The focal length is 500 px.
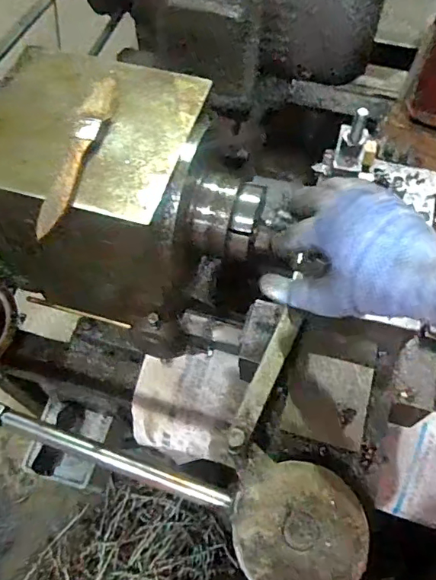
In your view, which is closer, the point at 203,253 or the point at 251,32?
the point at 203,253

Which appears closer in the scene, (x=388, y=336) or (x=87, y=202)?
(x=87, y=202)

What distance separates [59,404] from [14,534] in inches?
29.95

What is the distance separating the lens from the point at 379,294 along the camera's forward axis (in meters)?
0.31

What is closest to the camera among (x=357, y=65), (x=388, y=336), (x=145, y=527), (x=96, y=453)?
(x=96, y=453)

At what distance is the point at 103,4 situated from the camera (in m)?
0.69

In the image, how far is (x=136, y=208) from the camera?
368 mm

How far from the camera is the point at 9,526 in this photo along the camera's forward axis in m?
1.20

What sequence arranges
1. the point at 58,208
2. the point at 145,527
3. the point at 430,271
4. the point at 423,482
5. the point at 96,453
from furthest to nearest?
the point at 145,527 > the point at 423,482 > the point at 96,453 > the point at 58,208 > the point at 430,271

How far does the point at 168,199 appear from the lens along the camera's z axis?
379 millimetres

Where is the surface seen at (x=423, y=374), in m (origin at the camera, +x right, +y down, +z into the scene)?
(0.189, 0.077, 0.463)

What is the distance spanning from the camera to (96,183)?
375mm

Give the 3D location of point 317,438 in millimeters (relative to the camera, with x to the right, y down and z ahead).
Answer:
(85, 126, 427)

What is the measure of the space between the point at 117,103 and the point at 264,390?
26.6 cm

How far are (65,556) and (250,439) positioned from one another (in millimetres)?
982

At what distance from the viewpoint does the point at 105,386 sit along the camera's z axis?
2.053 feet

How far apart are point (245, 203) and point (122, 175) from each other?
4.12 inches

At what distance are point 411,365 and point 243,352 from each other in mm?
156

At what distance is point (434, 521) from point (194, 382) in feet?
0.98

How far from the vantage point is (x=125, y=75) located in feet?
1.42

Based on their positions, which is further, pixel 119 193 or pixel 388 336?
pixel 388 336

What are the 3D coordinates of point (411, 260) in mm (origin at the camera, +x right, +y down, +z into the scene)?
(115, -18, 302)

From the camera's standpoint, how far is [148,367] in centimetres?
60.1
